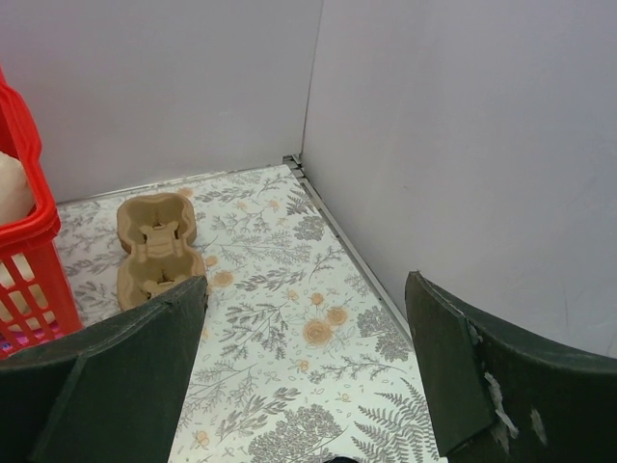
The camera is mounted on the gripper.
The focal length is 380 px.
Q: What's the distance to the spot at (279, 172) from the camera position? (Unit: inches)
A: 29.6 inches
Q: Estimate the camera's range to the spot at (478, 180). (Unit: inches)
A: 16.4 inches
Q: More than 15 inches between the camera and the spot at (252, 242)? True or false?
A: true
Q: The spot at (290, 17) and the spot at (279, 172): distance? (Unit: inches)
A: 10.7 inches
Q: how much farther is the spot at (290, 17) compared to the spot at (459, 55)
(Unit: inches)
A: 7.8 inches
